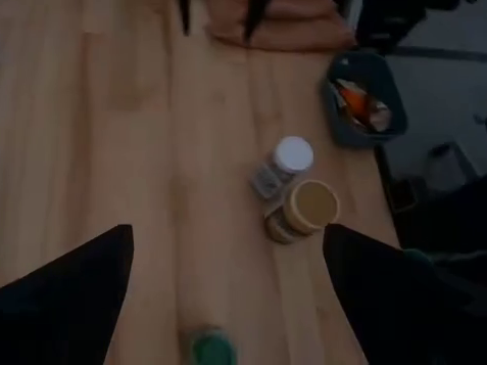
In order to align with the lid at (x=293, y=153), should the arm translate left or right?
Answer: right
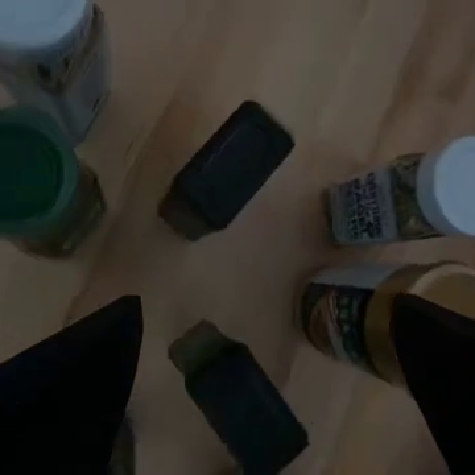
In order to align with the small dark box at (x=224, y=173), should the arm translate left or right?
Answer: left
